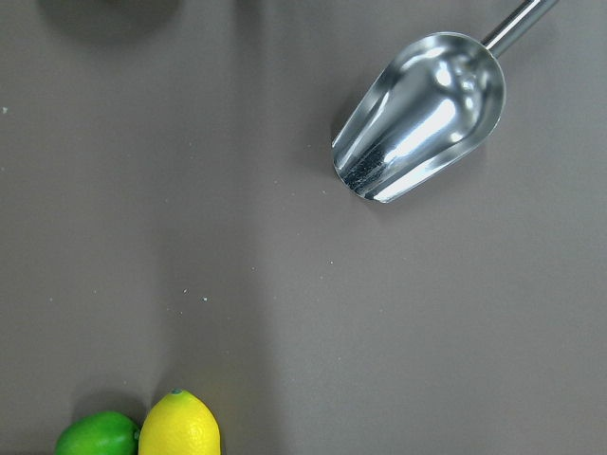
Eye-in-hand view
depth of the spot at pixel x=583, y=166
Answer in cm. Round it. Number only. 38
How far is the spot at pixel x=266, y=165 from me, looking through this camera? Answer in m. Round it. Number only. 0.39
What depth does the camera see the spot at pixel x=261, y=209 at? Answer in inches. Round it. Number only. 15
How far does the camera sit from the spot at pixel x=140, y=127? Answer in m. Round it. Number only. 0.39
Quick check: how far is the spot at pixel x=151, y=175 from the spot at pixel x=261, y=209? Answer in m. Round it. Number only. 0.10
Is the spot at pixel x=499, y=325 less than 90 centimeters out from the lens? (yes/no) Yes.
